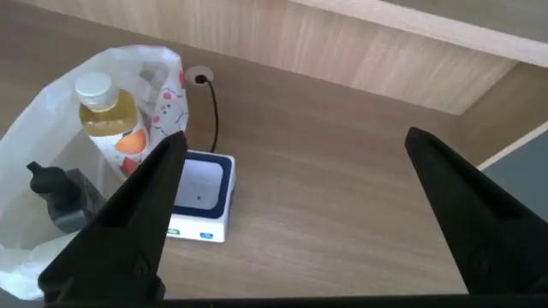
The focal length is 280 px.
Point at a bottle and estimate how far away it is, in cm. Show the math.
Location: (111, 118)
Edge pixels: (90, 136), (135, 103)
Span in the image = √((135 − 90)² + (136 − 103)²) = 56 px
Real span ≈ 6.3 cm
Distance = focal length × real span ÷ span in the image = 280 × 6.3 ÷ 56 = 31.5 cm
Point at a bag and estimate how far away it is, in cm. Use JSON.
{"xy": [46, 139], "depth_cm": 35.5}
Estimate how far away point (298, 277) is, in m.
0.389
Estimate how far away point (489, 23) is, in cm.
31.5
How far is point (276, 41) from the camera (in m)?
0.558
